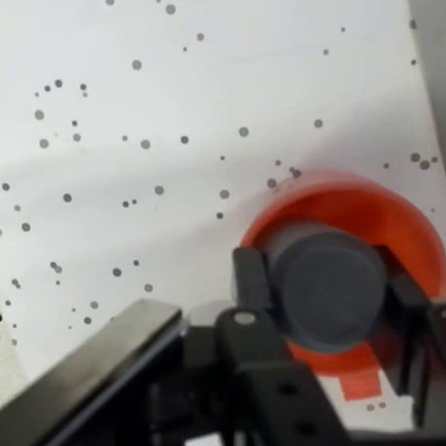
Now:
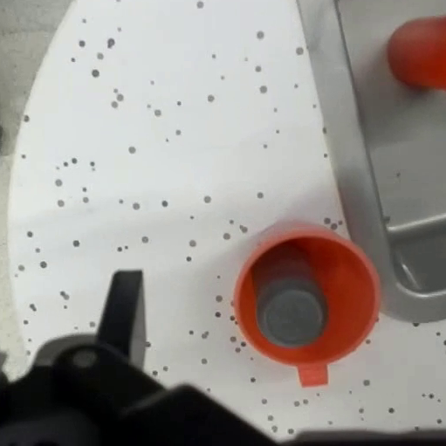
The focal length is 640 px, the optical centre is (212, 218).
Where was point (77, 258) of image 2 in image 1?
[69, 218]
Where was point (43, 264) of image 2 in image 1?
[25, 226]
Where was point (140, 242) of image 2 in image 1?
[152, 193]
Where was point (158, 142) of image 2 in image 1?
[173, 52]
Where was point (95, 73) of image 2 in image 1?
out of view
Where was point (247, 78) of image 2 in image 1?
out of view
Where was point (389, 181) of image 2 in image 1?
out of view
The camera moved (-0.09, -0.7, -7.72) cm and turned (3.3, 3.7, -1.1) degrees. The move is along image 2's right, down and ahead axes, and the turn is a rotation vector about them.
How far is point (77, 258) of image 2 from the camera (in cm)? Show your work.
Same point in image 1: (69, 218)
Lens distortion: small
With the camera's turn undone = (69, 218) rotated by (-3.3, -3.7, 1.1) degrees = (24, 252)
Parallax in x = 24 - 77 = -53 px
Pixels from centre = 24 - 212 = -188 px
Depth = (focal length · move right - pixels from centre · move ahead) / parallax = (640 · (-0.09) - (-188) · (-7.72)) / (-53) = (-57.6 - 1451.36) / (-53) = -1508.96 / (-53) = 28.5 cm
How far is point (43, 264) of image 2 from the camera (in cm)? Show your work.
Same point in image 1: (25, 226)
Lens distortion: small
With the camera's turn undone = (25, 226) rotated by (-3.3, -3.7, 1.1) degrees = (-22, 259)
Parallax in x = -22 - 43 = -65 px
Pixels from centre = -22 - 212 = -234 px
Depth = (focal length · move right - pixels from centre · move ahead) / parallax = (640 · (-0.09) - (-234) · (-7.72)) / (-65) = (-57.6 - 1806.48) / (-65) = -1864.08 / (-65) = 28.7 cm
